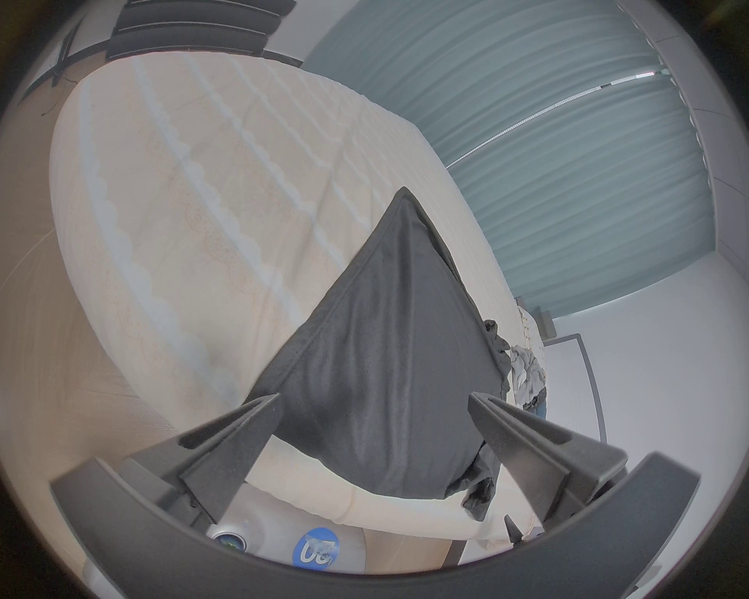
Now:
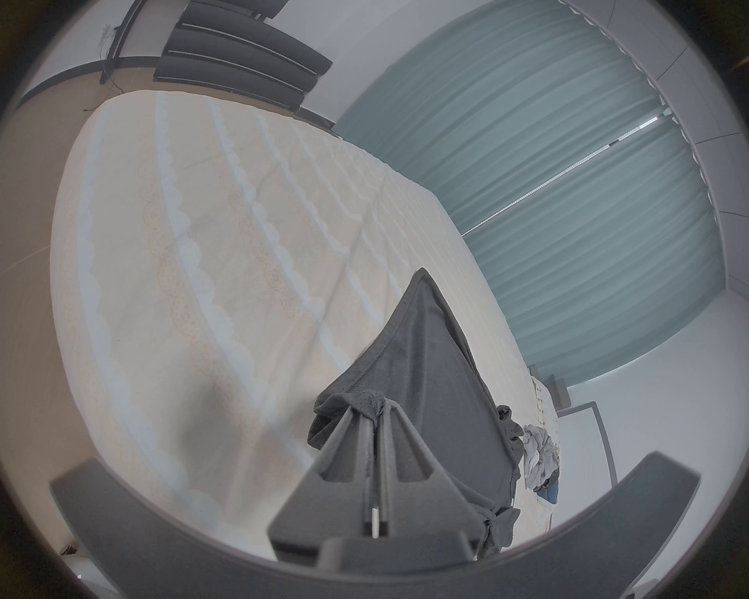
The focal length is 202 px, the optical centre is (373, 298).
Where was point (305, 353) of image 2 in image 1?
[304, 245]
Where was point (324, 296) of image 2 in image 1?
[315, 201]
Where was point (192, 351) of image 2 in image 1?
[207, 244]
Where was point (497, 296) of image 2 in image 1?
[483, 229]
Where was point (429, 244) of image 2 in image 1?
[410, 169]
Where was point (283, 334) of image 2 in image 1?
[283, 229]
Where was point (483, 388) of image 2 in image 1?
[468, 300]
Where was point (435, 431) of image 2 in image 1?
[425, 325]
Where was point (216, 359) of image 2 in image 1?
[228, 248]
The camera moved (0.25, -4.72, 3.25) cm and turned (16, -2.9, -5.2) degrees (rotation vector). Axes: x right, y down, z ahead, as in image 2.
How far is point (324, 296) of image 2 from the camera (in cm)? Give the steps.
Match in image 1: (315, 201)
Lens distortion: too large to triangulate
Depth ≈ 19.2 cm
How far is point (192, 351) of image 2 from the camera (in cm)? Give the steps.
Match in image 1: (207, 244)
Lens distortion: too large to triangulate
Depth ≈ 9.6 cm
